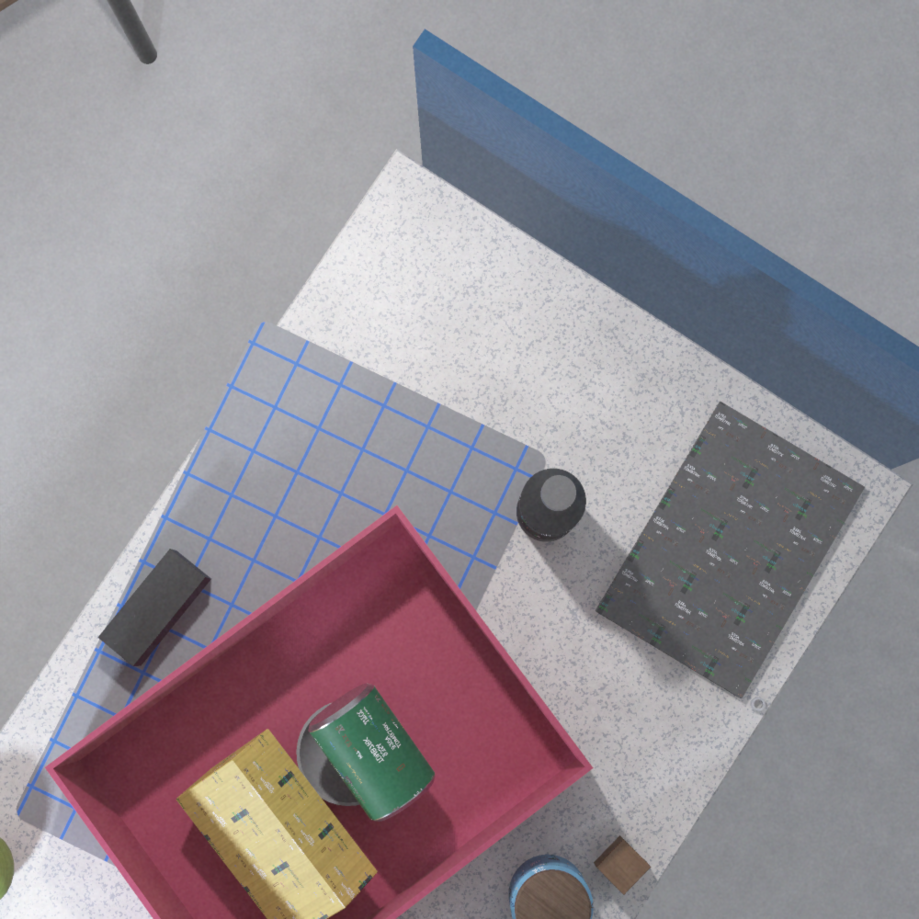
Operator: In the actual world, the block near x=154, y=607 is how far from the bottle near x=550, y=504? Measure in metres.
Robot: 0.42 metres
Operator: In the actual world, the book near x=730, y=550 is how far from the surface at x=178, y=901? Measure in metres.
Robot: 0.63 metres
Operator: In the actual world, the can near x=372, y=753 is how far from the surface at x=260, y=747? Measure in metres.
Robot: 0.11 metres
